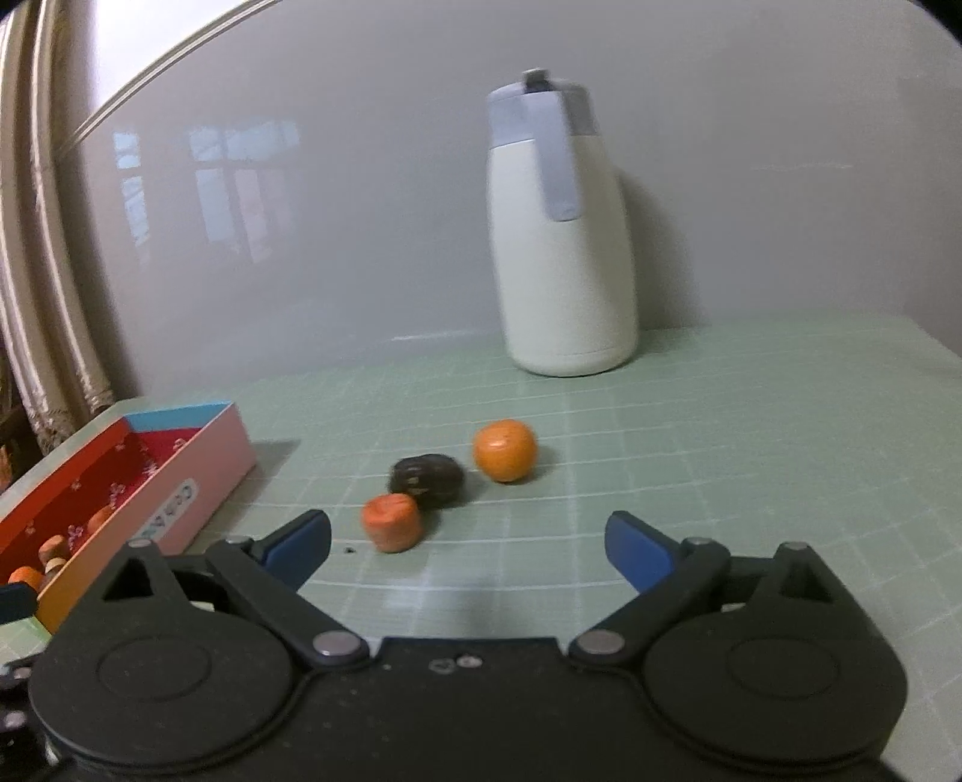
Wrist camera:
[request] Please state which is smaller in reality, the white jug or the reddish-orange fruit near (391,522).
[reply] The reddish-orange fruit.
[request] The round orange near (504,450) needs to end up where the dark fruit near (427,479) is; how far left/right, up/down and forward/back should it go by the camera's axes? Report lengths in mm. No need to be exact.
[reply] 42 mm to the left / 15 mm down / 12 mm back.
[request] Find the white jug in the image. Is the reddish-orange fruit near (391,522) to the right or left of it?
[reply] Left.
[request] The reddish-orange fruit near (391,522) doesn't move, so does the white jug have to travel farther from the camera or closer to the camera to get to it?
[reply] Closer.
